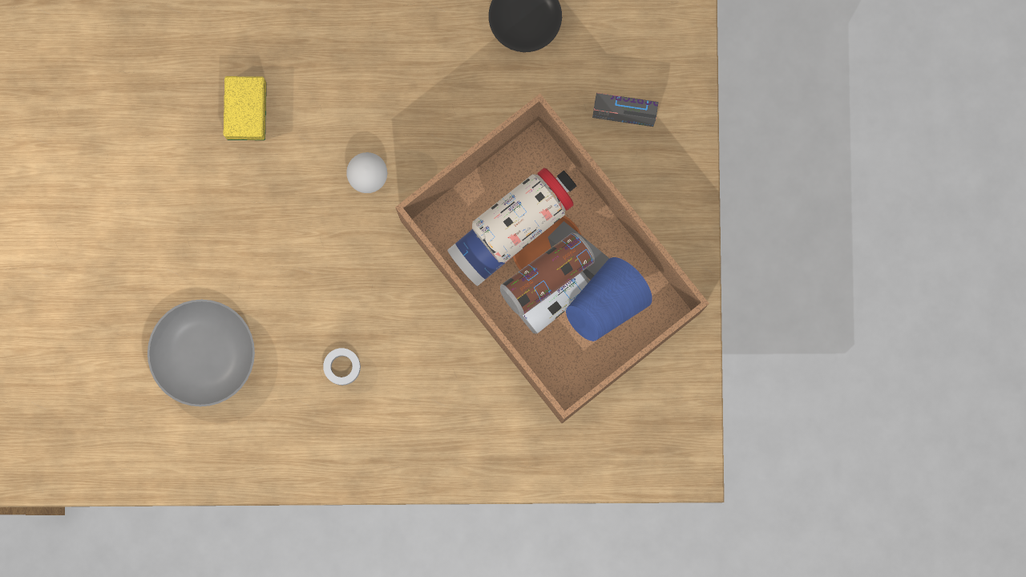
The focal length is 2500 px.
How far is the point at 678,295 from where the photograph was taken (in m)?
3.668

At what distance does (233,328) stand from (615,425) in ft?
1.886

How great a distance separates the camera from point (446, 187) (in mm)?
3640

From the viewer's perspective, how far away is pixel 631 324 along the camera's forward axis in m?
3.664

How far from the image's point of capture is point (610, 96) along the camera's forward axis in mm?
3625

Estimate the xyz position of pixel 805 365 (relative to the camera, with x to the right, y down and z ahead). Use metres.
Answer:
(0.522, 0.136, 4.456)

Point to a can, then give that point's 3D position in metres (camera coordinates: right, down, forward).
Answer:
(547, 273), at (0.048, -0.021, 3.493)

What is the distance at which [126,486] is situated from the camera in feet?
11.965

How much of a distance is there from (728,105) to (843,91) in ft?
0.687

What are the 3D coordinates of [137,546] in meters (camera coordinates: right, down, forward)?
(-0.665, 0.457, 4.428)

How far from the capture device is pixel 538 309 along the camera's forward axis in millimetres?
3553

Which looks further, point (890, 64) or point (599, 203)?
point (890, 64)

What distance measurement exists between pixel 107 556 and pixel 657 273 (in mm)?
1297

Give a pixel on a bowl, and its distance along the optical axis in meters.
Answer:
(525, 22), 3.705 meters

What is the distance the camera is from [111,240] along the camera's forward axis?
368.0cm

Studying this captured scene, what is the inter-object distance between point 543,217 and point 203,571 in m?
1.240

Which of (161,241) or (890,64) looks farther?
(890,64)

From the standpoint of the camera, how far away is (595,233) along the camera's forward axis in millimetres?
3677
